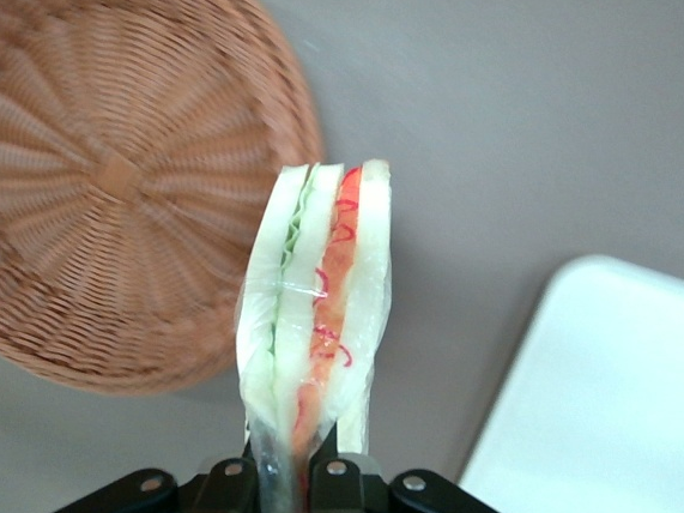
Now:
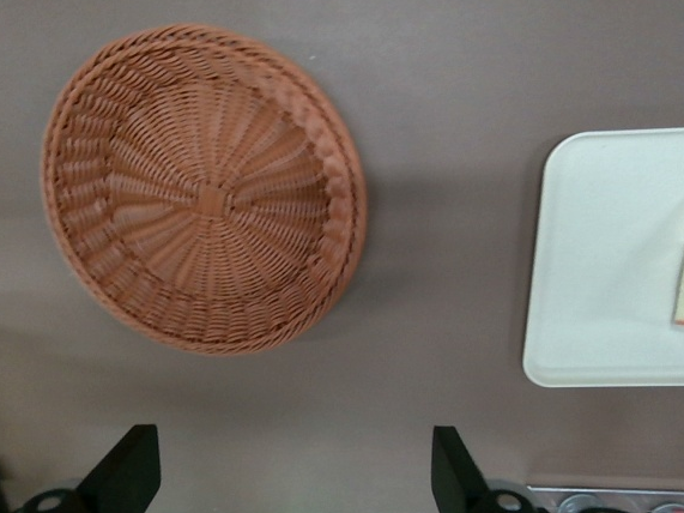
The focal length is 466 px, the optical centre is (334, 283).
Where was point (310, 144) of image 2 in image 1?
[272, 151]
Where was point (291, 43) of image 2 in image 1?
[292, 19]
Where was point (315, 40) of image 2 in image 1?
[323, 26]
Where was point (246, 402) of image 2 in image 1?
[81, 449]
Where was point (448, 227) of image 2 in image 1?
[409, 316]
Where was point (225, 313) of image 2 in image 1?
[89, 328]
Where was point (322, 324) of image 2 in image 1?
[213, 382]
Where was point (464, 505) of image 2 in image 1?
on the gripper
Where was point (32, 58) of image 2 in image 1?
out of view
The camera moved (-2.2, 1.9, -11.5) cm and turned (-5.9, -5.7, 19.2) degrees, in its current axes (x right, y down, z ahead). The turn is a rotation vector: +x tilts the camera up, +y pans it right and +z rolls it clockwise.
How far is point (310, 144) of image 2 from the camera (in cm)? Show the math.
Same point in image 1: (272, 151)
Lens distortion: small
With the camera's turn undone = (272, 151) rotated by (5.9, 5.7, -19.2) degrees = (268, 121)
Parallax in x = 268 − 310 = -42 px
Pixels from centre = 268 − 334 = -66 px
Depth = (focal length × move right − pixels from centre × move ahead) ÷ parallax = (466 × (-2.2) − (-66) × (-11.5)) ÷ (-42) = (-1025.2 − 759) ÷ (-42) = -1784.2 ÷ (-42) = 42.5 cm
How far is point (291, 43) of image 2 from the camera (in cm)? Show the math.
Same point in image 1: (292, 19)
Lens distortion: small
With the camera's turn undone = (292, 19) rotated by (5.9, 5.7, -19.2) degrees = (240, -20)
Parallax in y = -20 − 43 = -63 px
Pixels from centre = -20 − 283 = -303 px
Depth = (focal length × move down − pixels from centre × move ahead) ÷ parallax = (466 × 1.9 − (-303) × (-11.5)) ÷ (-63) = (885.4 − 3484.5) ÷ (-63) = -2599.1 ÷ (-63) = 41.3 cm
